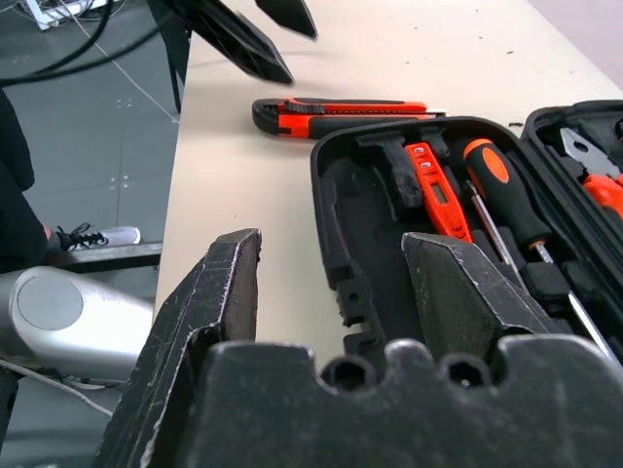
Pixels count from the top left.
farther from camera: the point at (490,297) than the point at (493,51)?
no
Estimate the distance that separates the point at (83,235) and the point at (490,297).
116.2 centimetres
How far is the point at (186,325) from me, looking through this camera?
6.5 centimetres
Guess how far the point at (348,225) is from the lens.
23.4 centimetres
